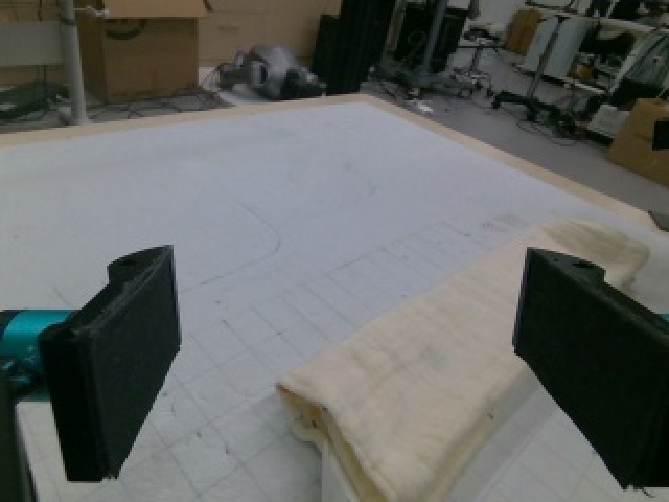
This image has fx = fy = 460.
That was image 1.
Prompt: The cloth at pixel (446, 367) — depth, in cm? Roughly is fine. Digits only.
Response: 23

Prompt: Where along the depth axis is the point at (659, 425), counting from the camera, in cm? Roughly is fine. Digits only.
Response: 7

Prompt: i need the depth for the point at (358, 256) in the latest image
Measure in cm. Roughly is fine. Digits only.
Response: 32

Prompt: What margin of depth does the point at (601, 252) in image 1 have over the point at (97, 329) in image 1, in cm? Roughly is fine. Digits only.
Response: 28

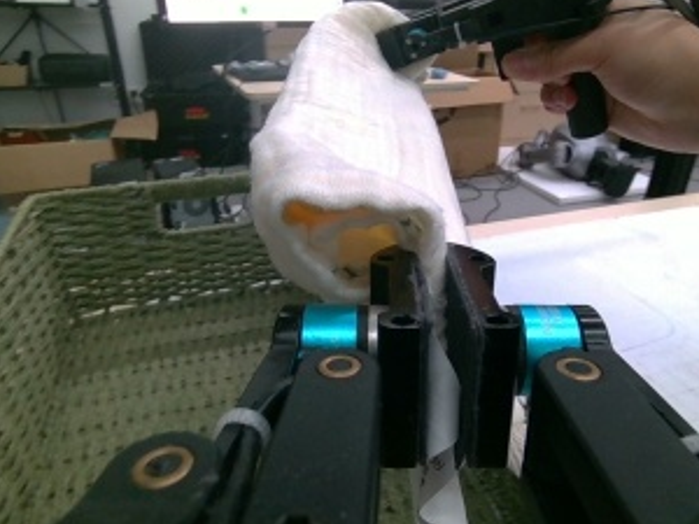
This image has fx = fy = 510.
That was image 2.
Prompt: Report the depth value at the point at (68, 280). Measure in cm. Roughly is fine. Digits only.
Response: 44

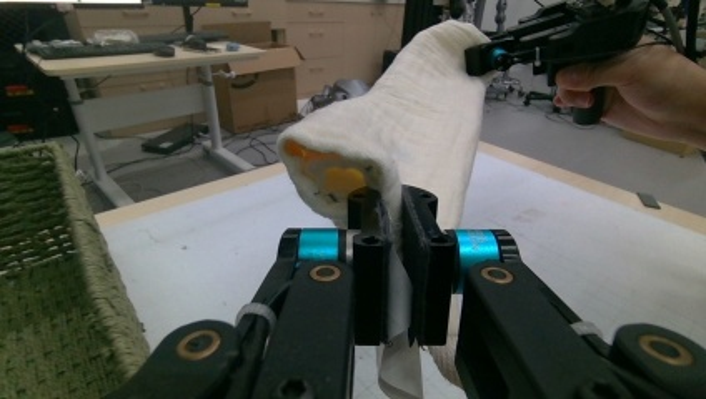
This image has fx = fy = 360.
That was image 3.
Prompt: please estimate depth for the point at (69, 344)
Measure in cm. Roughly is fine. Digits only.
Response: 28

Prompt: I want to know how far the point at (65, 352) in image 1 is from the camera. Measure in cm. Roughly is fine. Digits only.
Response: 6

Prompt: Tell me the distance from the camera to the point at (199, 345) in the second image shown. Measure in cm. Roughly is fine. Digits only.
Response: 42

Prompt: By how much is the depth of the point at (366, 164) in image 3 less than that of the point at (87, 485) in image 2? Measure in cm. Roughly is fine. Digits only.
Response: 18

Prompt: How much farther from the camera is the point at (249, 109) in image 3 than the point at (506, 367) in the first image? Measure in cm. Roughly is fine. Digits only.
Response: 225

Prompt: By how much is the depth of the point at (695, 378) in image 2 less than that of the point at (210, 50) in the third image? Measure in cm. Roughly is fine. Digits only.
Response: 117

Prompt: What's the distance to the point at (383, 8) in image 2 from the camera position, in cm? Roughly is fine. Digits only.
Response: 32

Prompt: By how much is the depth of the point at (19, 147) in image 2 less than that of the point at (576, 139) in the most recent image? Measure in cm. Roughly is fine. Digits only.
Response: 49

